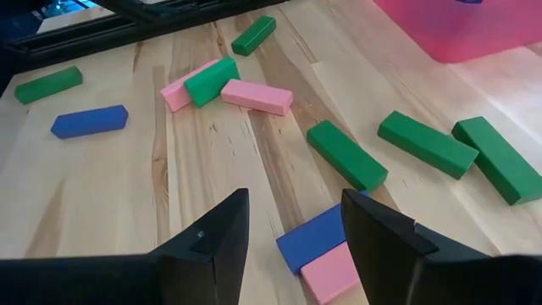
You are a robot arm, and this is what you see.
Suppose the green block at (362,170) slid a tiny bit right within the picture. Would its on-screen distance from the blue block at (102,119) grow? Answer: Yes
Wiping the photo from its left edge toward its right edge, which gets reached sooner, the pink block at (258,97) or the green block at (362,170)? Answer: The pink block
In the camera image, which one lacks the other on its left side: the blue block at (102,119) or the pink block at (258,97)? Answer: The blue block
